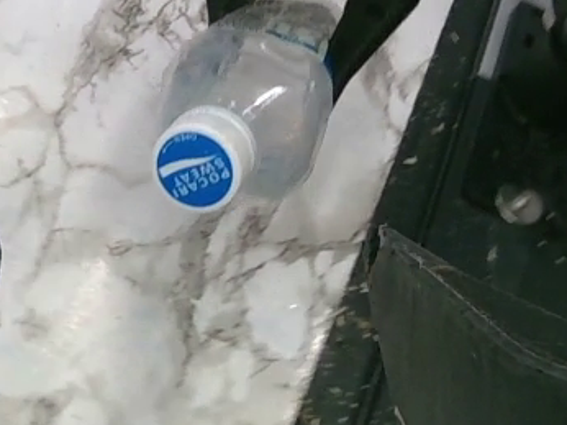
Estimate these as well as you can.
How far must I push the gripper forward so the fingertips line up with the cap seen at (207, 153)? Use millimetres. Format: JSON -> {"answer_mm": 45}
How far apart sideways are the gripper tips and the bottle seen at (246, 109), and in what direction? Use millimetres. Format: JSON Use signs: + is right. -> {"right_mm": 19}
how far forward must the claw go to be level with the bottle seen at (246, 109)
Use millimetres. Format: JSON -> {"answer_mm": 73}
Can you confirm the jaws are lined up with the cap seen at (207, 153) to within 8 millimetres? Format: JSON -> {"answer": false}
